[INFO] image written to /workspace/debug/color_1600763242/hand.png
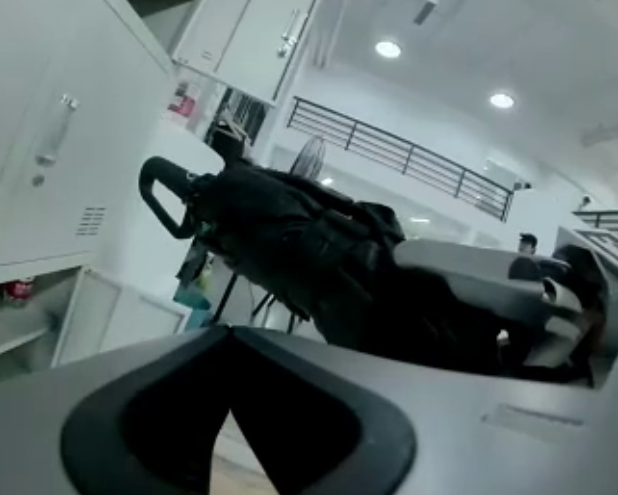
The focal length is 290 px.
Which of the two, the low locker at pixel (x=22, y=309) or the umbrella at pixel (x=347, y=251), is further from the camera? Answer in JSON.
{"estimate": "low locker"}
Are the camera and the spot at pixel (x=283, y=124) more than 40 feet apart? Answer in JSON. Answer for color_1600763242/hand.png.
{"estimate": false}
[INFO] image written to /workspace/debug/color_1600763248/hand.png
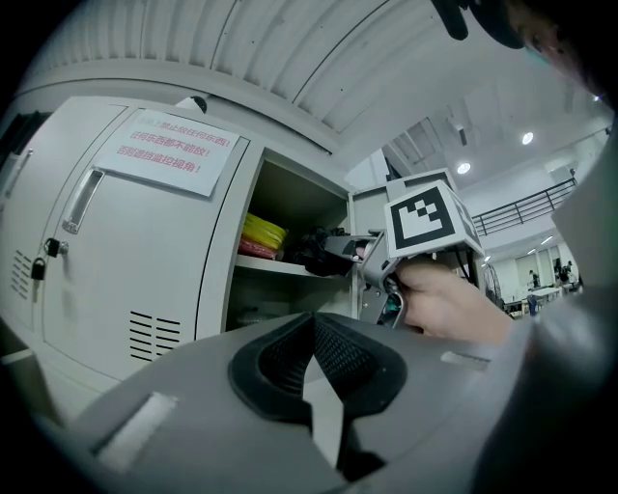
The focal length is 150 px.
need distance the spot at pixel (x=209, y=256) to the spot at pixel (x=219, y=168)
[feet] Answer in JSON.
{"estimate_ft": 0.5}
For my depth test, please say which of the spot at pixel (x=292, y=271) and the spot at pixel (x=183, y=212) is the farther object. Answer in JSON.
{"estimate": "spot at pixel (x=292, y=271)"}
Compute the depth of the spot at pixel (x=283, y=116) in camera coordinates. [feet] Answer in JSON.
{"estimate_ft": 2.8}
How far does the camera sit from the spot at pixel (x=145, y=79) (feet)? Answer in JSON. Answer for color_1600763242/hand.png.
{"estimate_ft": 1.4}
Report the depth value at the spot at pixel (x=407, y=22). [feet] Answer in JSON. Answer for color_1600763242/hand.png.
{"estimate_ft": 13.6}
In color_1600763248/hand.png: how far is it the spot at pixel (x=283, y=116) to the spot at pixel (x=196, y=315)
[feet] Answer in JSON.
{"estimate_ft": 4.0}
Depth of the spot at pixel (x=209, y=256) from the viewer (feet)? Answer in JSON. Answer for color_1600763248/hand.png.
{"estimate_ft": 0.5}
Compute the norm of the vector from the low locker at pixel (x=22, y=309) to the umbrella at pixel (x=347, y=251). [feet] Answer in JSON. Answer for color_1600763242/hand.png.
{"estimate_ft": 2.5}
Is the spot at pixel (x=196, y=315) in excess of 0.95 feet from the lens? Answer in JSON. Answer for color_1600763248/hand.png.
{"estimate": false}
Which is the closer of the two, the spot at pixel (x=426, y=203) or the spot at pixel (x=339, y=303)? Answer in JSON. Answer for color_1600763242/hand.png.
{"estimate": "spot at pixel (x=339, y=303)"}
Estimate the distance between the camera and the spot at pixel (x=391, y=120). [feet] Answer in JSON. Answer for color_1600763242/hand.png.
{"estimate_ft": 19.8}
